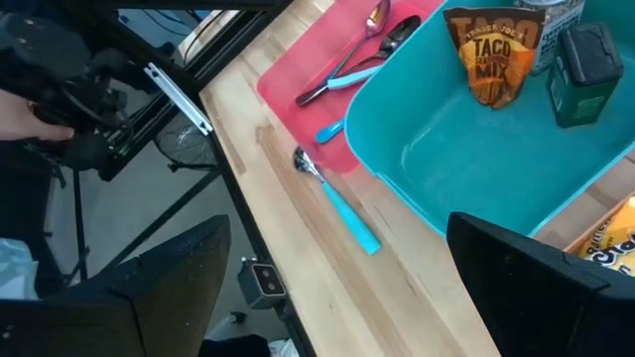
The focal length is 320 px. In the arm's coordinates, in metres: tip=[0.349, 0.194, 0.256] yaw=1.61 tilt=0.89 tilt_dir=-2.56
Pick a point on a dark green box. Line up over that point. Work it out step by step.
Dark green box: pixel (585, 59)
Spot straight below the gripper: (468, 277)
Error right in the picture ≈ 0.122 m
Error up in the picture ≈ 0.157 m
Picture right, in the arm's axes = (cos(yaw), sin(yaw)) = (cos(1.61), sin(1.61)) = (-0.039, 0.999)
Picture up, in the arm's axes = (-sin(yaw), cos(yaw)) = (-0.999, -0.039)
Move = error right × picture right + error up × picture up = 0.122 × (-0.039, 0.999) + 0.157 × (-0.999, -0.039) = (-0.162, 0.116) m
New position = tip + move = (0.349, 0.194) + (-0.162, 0.116) = (0.187, 0.310) m
Distance to move = √((-0.162)² + 0.116²) = 0.199 m
Lined up before the move (within 0.02 m)? 0.199 ≥ 0.02, so no
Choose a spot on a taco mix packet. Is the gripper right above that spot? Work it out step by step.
Taco mix packet: pixel (493, 55)
Spot straight below the gripper: (468, 277)
Error right in the picture ≈ 0.062 m
Error up in the picture ≈ 0.198 m
Picture right, in the arm's axes = (cos(yaw), sin(yaw)) = (cos(1.61), sin(1.61)) = (-0.039, 0.999)
Picture up, in the arm's axes = (-sin(yaw), cos(yaw)) = (-0.999, -0.039)
Move = error right × picture right + error up × picture up = 0.062 × (-0.039, 0.999) + 0.198 × (-0.999, -0.039) = (-0.200, 0.054) m
New position = tip + move = (0.349, 0.194) + (-0.200, 0.054) = (0.149, 0.248) m
Distance to move = √((-0.200)² + 0.054²) = 0.207 m
Lined up (within 0.02 m)? 0.207 ≥ 0.02, so no
